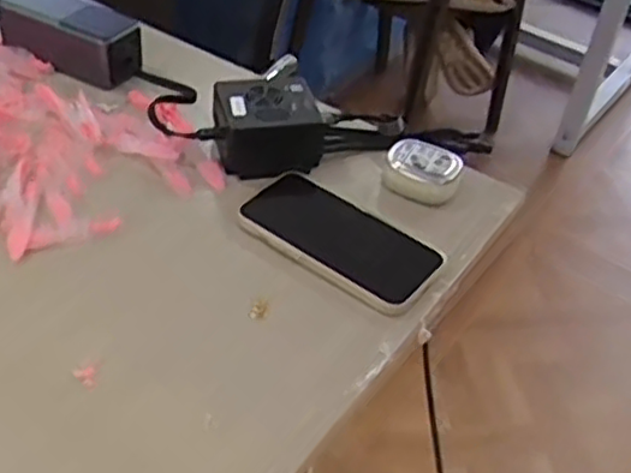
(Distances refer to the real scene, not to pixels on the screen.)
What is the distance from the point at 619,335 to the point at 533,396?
294mm

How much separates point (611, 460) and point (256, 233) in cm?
102.1

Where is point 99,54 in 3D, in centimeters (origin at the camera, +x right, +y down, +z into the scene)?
(-18.2, -15.3, 66.3)

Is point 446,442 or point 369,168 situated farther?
point 446,442

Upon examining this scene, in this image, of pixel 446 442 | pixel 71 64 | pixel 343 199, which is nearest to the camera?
pixel 343 199

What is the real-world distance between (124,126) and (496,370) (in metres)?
1.06

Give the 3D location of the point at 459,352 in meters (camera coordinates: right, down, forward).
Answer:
(0.272, 0.219, 1.483)

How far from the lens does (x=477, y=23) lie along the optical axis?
180.8 cm

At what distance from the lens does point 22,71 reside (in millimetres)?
684

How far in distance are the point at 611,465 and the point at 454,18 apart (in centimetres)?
99.2

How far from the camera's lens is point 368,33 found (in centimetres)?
210.1

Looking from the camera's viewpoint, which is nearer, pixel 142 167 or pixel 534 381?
pixel 142 167

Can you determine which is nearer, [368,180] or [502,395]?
[368,180]

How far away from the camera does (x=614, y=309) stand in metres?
1.65

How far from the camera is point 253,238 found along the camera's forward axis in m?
0.56

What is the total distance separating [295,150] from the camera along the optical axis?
60.8 cm

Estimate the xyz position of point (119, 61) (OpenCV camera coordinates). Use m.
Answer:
(-0.169, -0.151, 0.678)

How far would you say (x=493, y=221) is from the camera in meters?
0.62

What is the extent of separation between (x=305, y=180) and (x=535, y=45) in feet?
7.19

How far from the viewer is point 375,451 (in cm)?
125.6

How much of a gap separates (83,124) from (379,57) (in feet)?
5.62

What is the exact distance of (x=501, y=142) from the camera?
2344 mm

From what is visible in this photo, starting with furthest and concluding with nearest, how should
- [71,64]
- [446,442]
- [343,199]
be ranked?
[446,442], [71,64], [343,199]
